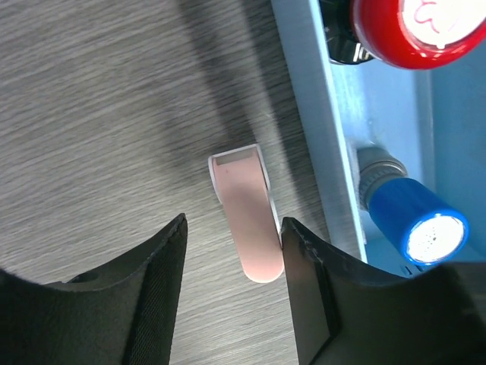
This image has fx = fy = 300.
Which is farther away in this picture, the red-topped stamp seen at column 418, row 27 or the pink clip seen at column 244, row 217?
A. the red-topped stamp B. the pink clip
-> B
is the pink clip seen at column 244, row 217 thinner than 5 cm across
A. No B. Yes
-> B
